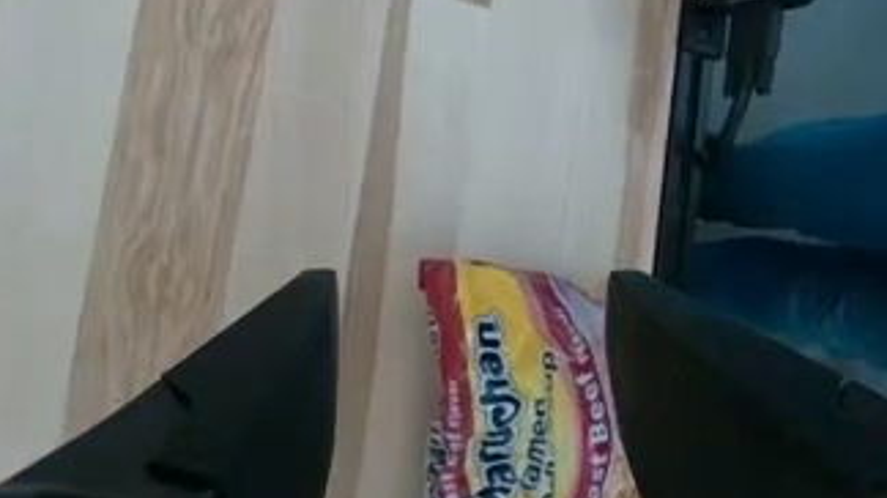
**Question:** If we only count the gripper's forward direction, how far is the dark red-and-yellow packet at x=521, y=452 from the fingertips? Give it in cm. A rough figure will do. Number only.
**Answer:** 15

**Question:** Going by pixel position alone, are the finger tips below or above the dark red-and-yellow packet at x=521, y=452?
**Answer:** above

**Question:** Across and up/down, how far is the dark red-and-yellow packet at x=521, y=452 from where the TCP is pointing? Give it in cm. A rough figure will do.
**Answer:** 3 right, 14 down

